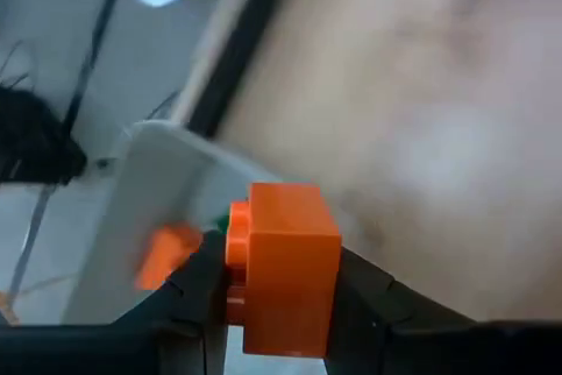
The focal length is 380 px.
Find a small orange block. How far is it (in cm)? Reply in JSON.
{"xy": [285, 235], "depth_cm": 7.7}
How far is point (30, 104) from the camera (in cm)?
176.3
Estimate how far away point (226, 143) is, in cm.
26.7
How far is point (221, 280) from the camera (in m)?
0.077
